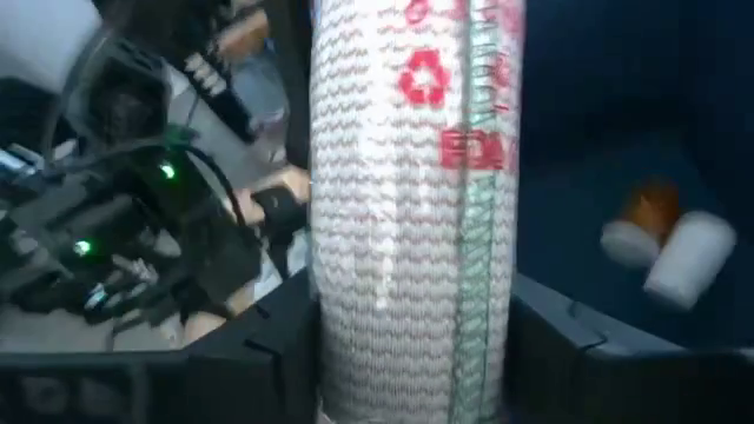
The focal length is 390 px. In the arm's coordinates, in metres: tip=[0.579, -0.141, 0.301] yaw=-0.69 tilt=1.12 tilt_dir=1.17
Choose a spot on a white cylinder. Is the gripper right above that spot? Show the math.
White cylinder: at (700, 245)
Where the gripper would land: (412, 277)
Gap right in the picture ≈ 0.139 m
Gap up in the picture ≈ 0.122 m
Picture right, in the arm's axes = (cos(yaw), sin(yaw)) = (cos(-0.69), sin(-0.69)) = (0.771, -0.637)
Picture up, in the arm's axes = (-sin(yaw), cos(yaw)) = (0.637, 0.771)
Move = gap right × picture right + gap up × picture up = 0.139 × (0.771, -0.637) + 0.122 × (0.637, 0.771) = (0.185, 0.006) m
Target = tip + move = (0.579, -0.141) + (0.185, 0.006) = (0.764, -0.135) m
Length of the move = √(0.185² + 0.006²) = 0.185 m
Lined up (within 0.02 m)? 0.185 ≥ 0.02, so no
